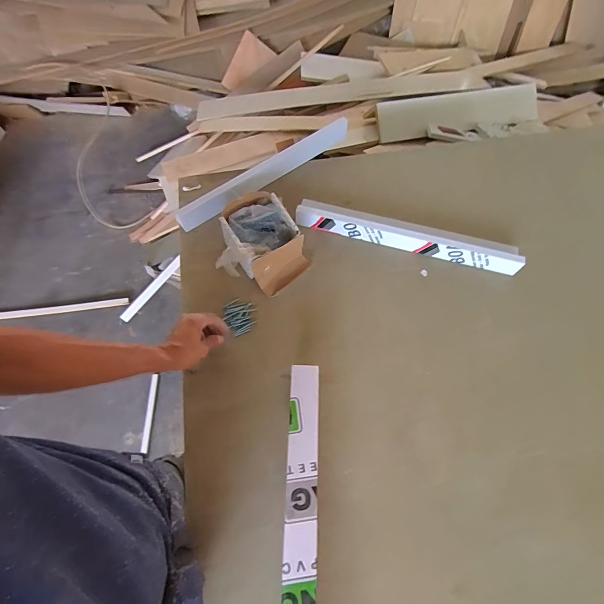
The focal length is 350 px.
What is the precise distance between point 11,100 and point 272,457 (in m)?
2.518

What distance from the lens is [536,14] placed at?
162.9 cm

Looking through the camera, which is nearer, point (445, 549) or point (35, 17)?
point (445, 549)

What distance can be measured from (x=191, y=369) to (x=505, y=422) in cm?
56.5

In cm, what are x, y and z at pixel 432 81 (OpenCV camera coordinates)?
(58.8, -99.3, 155.5)

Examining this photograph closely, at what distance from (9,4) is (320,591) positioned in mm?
2281

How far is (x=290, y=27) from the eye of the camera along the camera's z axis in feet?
5.433

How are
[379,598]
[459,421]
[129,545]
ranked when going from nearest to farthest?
[129,545] < [379,598] < [459,421]

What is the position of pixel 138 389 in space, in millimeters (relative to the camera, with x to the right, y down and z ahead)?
(-665, 357, 1409)

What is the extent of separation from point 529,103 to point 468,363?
3.687ft

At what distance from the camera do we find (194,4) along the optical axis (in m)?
1.517

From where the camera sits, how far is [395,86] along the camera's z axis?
5.079ft

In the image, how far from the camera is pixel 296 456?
53.0cm

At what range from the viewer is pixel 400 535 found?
537 millimetres

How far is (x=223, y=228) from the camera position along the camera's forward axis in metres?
0.691

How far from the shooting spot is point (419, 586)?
20.18 inches

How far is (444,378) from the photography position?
63.9 centimetres

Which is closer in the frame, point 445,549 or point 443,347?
point 445,549

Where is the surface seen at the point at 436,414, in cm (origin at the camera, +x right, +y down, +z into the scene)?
(23.9, 20.0, 61.1)

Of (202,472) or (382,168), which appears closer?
(202,472)

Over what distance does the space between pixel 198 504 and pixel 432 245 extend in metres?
0.647

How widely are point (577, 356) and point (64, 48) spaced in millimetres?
2177

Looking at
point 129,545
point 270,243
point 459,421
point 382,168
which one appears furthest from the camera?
point 382,168
